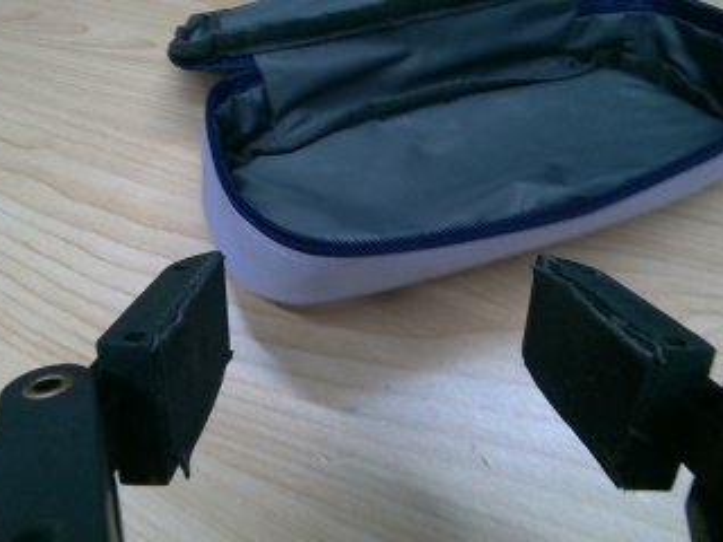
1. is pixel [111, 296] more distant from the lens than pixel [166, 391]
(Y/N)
Y
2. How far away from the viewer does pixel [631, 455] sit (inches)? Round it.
3
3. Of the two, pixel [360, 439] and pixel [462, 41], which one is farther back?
pixel [462, 41]
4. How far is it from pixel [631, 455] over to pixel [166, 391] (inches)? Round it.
3
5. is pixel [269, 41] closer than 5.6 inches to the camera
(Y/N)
N
